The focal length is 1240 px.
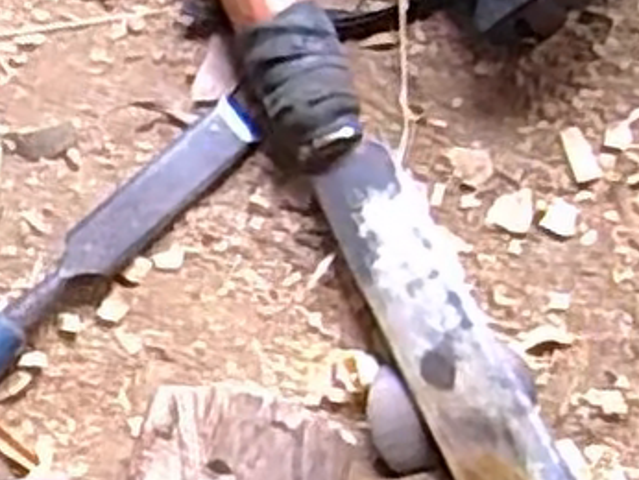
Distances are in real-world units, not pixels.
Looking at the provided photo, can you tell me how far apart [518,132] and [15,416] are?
230 mm

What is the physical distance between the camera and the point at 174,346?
48.4 centimetres

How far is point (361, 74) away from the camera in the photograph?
0.527 metres

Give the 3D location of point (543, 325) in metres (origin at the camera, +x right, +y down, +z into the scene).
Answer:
(0.088, 0.034, 0.486)

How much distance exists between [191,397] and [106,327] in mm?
69

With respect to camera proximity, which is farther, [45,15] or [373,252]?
[45,15]

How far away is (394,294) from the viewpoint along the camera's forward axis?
47.6 centimetres

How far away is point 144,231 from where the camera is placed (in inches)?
19.34

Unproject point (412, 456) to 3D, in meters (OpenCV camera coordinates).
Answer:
(0.035, 0.082, 0.465)

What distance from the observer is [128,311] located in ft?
1.601

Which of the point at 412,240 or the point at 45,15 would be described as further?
the point at 45,15

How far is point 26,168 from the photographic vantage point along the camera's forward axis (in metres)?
0.505

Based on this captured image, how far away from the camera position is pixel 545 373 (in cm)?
47.9

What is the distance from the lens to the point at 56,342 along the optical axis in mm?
481

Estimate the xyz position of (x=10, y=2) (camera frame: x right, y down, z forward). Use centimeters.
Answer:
(-13.3, -10.2, 53.5)

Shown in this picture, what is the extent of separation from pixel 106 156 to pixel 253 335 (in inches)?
3.82

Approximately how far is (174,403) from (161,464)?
2.2 centimetres

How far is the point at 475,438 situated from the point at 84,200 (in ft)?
0.599

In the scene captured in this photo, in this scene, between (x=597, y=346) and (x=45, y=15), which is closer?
(x=597, y=346)

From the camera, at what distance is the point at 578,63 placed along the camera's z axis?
20.60 inches

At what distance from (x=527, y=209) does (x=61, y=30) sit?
0.211 m
